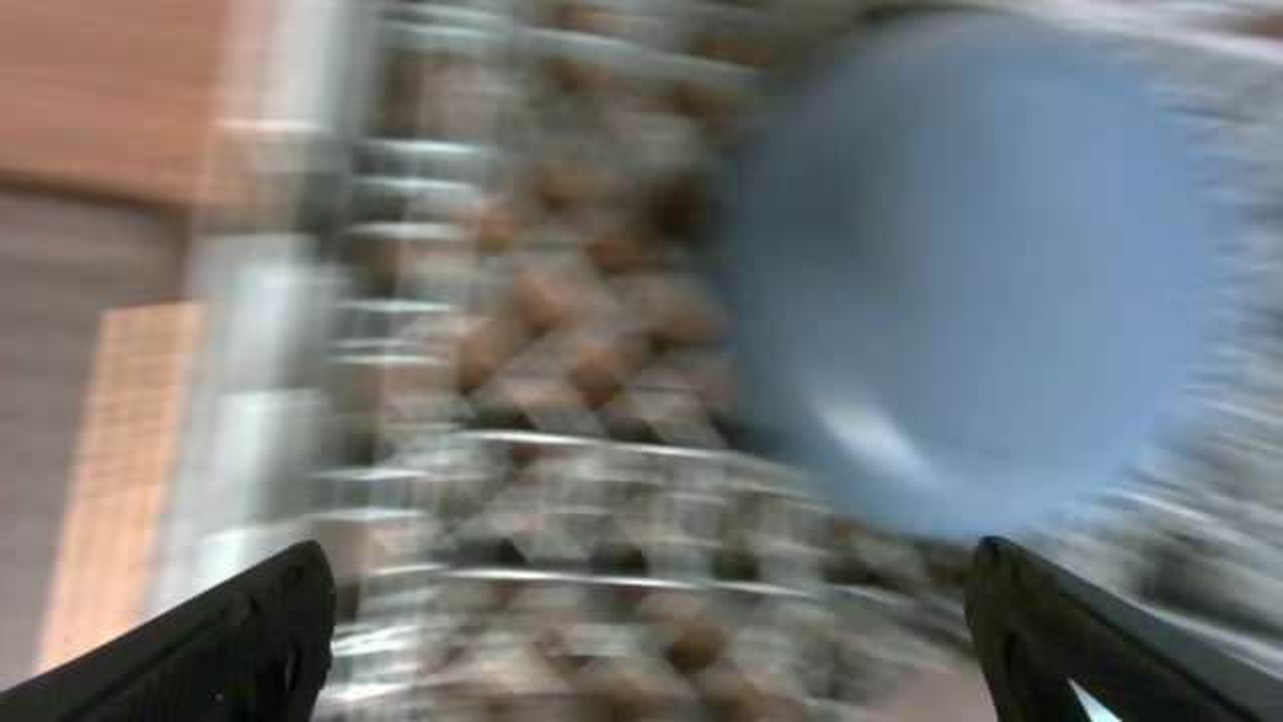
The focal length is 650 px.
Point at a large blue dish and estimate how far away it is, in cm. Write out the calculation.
Location: (985, 261)
Edges: (771, 436), (1163, 109)
Size in the image = sqrt((1163 - 771)^2 + (436 - 109)^2) = 510 px
True size ≈ 16.7 cm
Depth = focal length * true size / size in the image = 650 * 16.7 / 510 = 21.3 cm
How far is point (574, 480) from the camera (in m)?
0.274
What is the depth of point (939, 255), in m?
0.205
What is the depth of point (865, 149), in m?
0.204
